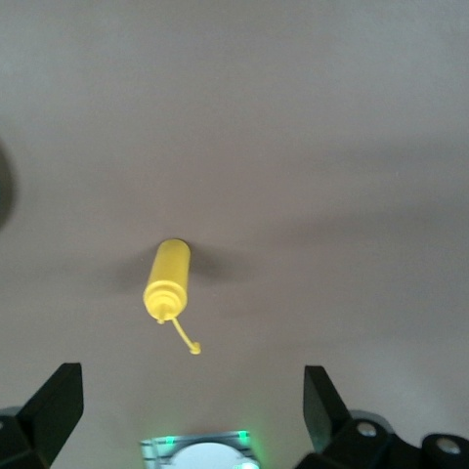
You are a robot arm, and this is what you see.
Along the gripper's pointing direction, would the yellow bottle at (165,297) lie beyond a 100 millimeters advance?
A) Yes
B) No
A
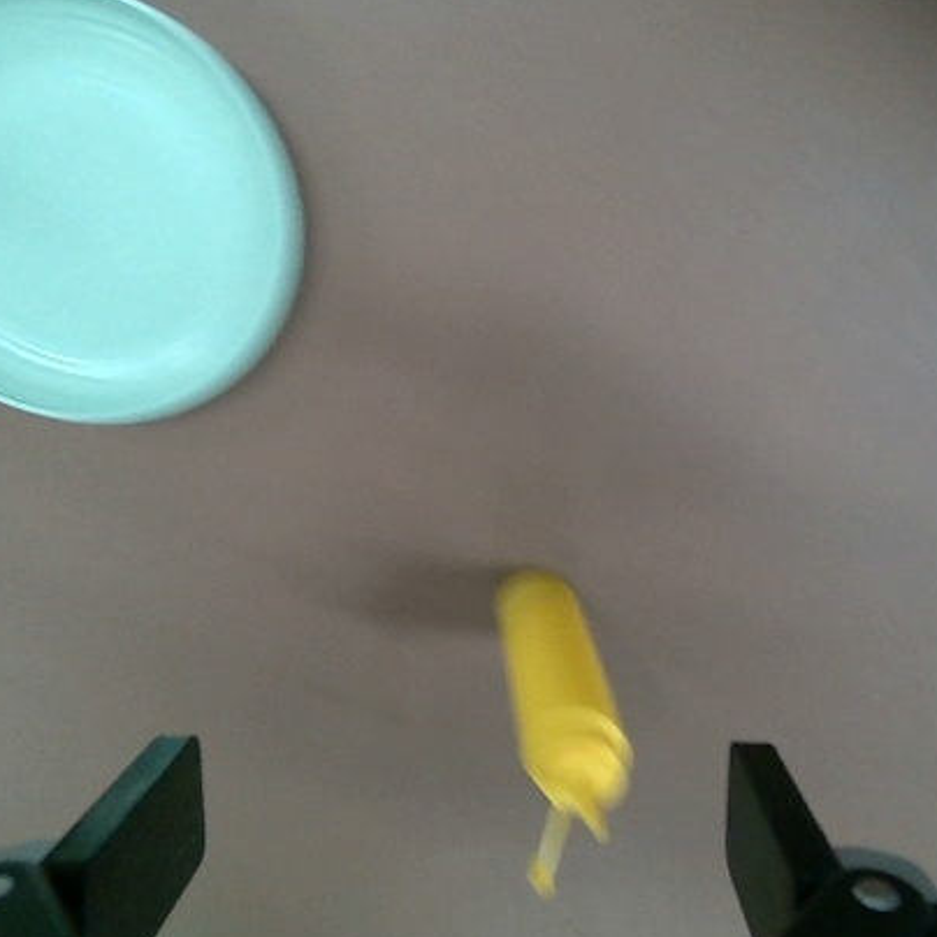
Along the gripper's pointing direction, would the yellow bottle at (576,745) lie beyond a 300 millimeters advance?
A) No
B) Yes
A
